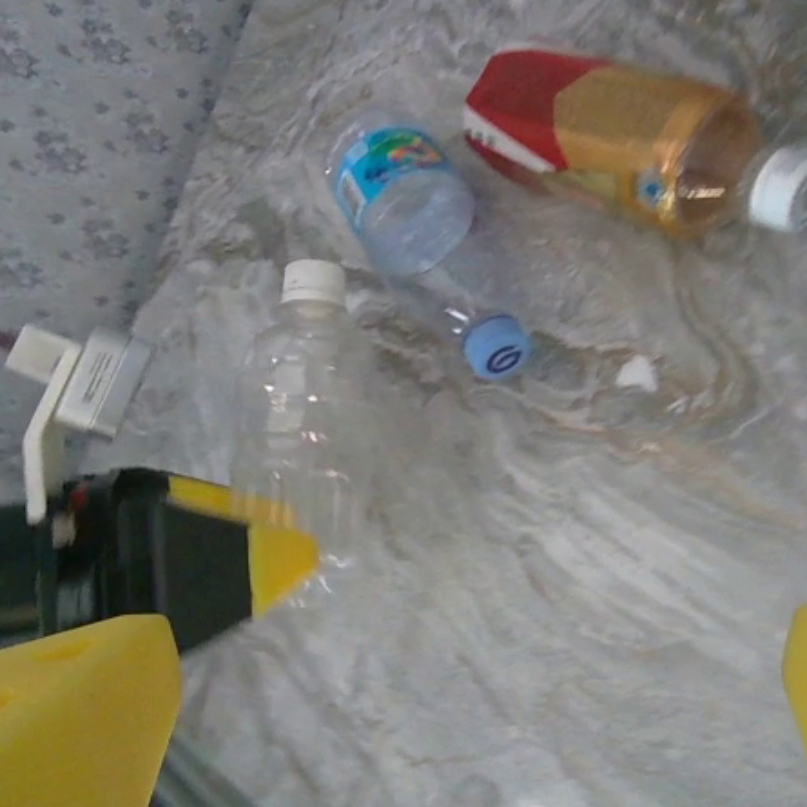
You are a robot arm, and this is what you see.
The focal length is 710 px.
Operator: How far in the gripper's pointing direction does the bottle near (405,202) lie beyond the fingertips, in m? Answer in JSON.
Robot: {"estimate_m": 0.321}
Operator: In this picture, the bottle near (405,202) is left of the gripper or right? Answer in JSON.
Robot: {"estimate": "left"}
